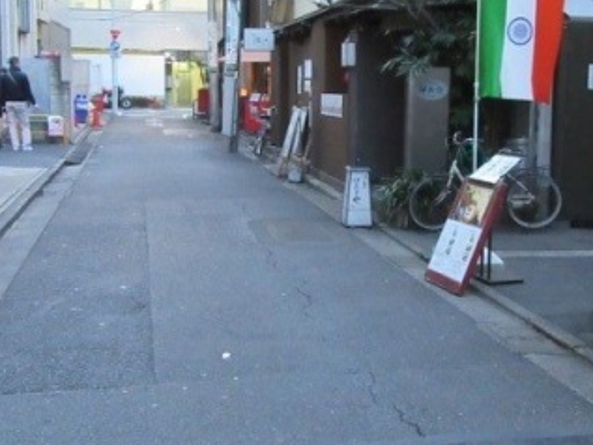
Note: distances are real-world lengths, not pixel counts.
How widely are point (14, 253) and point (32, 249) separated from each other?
27 centimetres

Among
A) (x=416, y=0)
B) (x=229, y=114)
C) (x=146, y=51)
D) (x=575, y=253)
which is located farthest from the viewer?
(x=146, y=51)

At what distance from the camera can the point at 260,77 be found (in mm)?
30961

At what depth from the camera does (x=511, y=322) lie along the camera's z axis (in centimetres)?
761

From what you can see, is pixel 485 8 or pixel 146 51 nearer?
pixel 485 8

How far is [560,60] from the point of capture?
37.8ft

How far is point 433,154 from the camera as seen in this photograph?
1225 cm

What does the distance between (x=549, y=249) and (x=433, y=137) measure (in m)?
2.53

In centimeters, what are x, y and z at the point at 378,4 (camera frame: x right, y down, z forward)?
(115, -305, 1256)

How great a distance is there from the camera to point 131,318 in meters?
7.51

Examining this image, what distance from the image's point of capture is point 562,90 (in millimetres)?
11621

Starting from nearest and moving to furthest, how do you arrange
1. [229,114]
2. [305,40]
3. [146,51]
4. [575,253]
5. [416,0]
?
[575,253]
[416,0]
[305,40]
[229,114]
[146,51]

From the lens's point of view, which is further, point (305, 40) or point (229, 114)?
point (229, 114)

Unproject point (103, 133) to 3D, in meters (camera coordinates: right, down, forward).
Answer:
(-6.67, -3.10, 31.81)

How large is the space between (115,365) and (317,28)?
1182cm

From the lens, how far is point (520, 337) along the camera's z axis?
23.5 ft

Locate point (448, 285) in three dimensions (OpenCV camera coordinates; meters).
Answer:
(1.45, 0.60, 8.63)

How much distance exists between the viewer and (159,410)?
546cm

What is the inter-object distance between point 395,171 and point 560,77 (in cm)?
317

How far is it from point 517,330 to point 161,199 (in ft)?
27.5

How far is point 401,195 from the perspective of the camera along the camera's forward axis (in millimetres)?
11838

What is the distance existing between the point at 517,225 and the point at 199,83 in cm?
4750

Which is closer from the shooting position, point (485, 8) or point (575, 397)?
point (575, 397)
